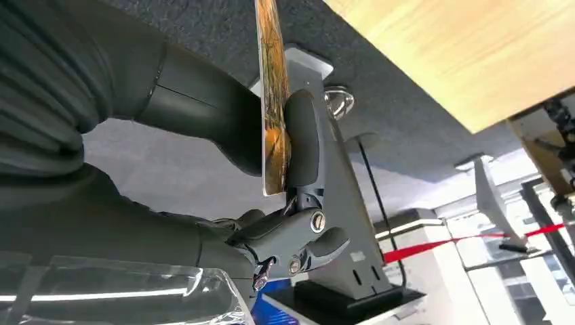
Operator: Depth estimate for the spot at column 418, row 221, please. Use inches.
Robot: ~199.9 inches
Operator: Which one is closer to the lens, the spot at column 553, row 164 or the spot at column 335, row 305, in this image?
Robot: the spot at column 335, row 305
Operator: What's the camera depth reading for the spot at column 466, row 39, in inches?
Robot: ~11.2 inches
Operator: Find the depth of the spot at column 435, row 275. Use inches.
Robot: ~193.9 inches
